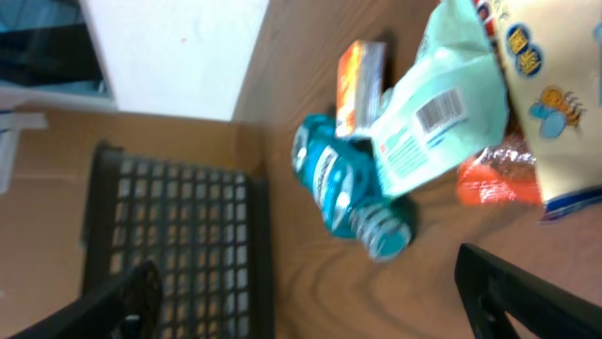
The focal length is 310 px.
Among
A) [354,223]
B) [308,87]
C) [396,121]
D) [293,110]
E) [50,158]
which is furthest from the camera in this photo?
[50,158]

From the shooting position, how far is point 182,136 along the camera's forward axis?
3.183 ft

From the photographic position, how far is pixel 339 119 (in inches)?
9.74

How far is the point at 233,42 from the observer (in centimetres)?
72.4

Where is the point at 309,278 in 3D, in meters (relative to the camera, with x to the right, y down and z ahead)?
(0.014, 0.130, 0.362)

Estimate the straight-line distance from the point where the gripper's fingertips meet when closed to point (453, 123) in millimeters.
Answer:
98

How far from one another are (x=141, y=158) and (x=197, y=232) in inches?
5.74

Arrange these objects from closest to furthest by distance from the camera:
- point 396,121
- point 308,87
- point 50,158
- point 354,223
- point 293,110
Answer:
point 396,121 → point 354,223 → point 308,87 → point 293,110 → point 50,158

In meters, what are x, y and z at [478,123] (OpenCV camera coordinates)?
(0.077, -0.019, 0.130)

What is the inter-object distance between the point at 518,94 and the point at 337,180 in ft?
0.454

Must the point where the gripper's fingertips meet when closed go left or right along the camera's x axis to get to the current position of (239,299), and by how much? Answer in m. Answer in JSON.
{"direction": "left", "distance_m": 0.091}

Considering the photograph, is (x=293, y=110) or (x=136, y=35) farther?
(x=136, y=35)

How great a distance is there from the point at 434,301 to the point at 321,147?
0.503 feet

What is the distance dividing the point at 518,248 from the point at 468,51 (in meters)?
0.096

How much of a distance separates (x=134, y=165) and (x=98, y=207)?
81mm

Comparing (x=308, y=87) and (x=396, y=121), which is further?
(x=308, y=87)

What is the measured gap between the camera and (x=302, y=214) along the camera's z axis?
39.6 cm

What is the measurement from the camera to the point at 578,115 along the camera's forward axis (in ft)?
0.333

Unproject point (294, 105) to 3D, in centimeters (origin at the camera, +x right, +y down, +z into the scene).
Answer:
(-0.5, -9.1, 44.7)

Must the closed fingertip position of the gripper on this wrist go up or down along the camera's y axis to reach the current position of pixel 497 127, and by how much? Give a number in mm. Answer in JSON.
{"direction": "up", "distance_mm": 52}

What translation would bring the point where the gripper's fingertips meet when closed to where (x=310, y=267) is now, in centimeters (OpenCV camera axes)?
(1.5, 8.3, 26.6)

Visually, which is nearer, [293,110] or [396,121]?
[396,121]

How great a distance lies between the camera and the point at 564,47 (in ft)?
0.336

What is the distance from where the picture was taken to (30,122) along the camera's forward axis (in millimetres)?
832

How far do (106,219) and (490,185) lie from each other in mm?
460

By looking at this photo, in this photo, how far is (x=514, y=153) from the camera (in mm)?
133

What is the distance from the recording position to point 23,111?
83.5 cm
